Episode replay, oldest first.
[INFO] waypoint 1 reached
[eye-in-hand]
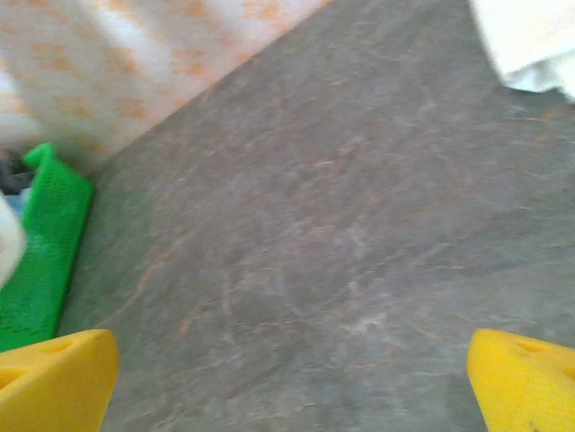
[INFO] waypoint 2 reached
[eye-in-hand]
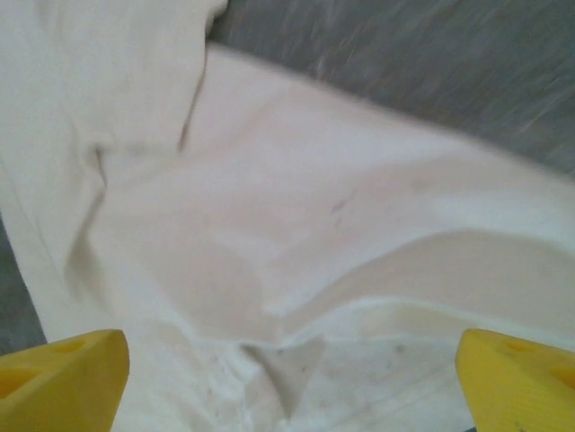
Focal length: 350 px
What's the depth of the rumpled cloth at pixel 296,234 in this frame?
Estimated at 6.8 in.
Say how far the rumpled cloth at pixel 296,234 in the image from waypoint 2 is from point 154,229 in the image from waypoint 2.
About 3.6 in.
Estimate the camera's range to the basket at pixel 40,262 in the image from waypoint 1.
About 20.9 in from the camera.
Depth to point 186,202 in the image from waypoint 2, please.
The depth is 7.9 in.
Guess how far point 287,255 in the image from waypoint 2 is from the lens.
Its depth is about 6.8 in.
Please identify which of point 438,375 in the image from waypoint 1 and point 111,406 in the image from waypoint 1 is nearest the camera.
Point 438,375 in the image from waypoint 1, by the look of it.
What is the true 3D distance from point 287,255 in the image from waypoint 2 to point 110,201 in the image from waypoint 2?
Approximately 5.2 in.
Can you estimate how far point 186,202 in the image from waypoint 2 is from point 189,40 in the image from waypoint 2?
About 3.9 in apart.
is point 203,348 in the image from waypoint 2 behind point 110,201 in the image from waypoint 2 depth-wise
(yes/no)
No.
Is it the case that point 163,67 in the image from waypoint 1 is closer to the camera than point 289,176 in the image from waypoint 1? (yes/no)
No.
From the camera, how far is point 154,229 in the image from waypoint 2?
8.3 in.
